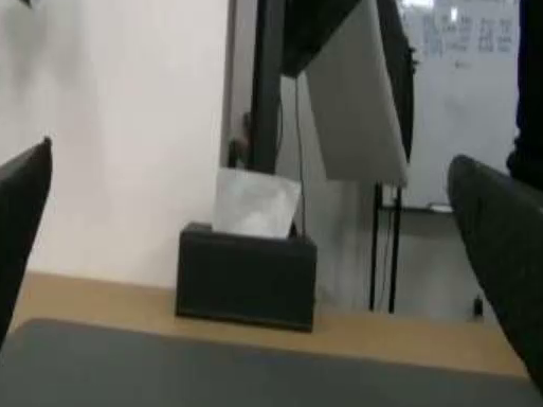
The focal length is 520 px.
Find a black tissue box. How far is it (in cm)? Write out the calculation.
Position in the image: (235, 279)
Edges: (178, 268), (315, 285)
Apparent size = √((315 − 178)² + (285 − 268)²) = 138 px
Actual size ≈ 19.3 cm
Distance = focal length × actual size / apparent size = 520 × 19.3 / 138 = 72.7 cm
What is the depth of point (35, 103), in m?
0.899
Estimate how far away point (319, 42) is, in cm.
113.2
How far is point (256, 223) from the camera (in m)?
0.779
